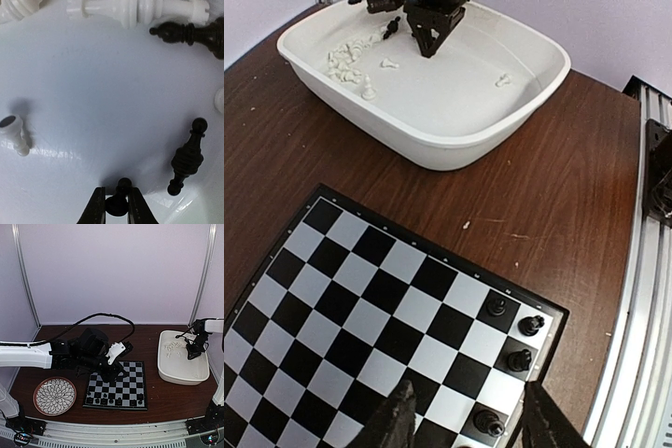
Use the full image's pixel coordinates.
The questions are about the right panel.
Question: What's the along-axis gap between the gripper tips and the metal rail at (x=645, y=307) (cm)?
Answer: 17.9 cm

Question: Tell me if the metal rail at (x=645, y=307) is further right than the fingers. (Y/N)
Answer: Y

